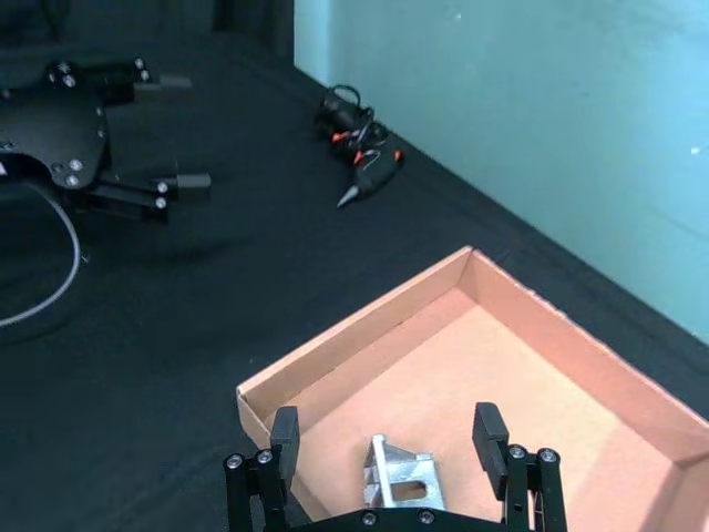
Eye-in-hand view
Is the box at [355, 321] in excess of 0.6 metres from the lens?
nope
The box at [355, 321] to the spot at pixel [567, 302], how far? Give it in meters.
0.202 metres
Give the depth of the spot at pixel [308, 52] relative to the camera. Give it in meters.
0.966 metres
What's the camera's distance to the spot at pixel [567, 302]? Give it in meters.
0.362 metres
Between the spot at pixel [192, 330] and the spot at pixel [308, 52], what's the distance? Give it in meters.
0.853 metres
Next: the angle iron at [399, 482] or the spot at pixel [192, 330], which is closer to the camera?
the angle iron at [399, 482]
